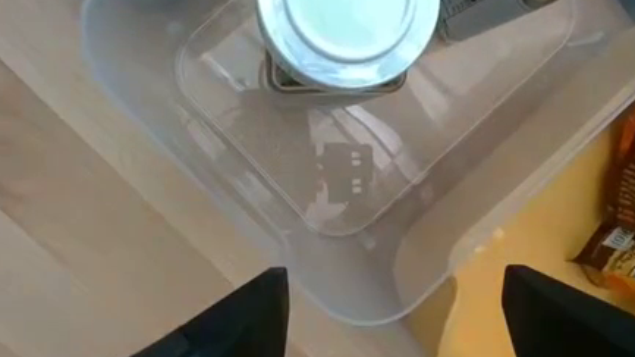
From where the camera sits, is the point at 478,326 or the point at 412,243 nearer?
the point at 412,243

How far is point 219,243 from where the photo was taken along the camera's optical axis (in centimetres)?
23.2

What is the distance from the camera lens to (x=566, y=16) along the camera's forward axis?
23.6 centimetres

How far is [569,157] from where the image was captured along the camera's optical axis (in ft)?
0.56

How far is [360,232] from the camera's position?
0.774ft

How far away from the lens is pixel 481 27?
194 mm

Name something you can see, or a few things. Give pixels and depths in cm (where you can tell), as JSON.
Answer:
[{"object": "clear bin", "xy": [367, 207]}, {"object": "white-capped jar", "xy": [348, 9], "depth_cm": 11.9}]

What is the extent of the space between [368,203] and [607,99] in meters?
0.11

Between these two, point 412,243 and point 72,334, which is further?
point 72,334

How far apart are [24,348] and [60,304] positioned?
2.7cm

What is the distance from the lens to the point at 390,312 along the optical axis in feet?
0.52

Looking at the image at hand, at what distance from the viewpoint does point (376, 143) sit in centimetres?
23.4

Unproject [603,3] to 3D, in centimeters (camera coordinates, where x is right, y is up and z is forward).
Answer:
(14.6, 8.9, 23.7)

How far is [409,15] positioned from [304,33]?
0.086 ft

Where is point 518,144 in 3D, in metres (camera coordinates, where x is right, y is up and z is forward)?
(0.088, 0.015, 0.204)

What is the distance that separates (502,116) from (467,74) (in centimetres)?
2.7

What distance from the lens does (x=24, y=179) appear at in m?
0.22
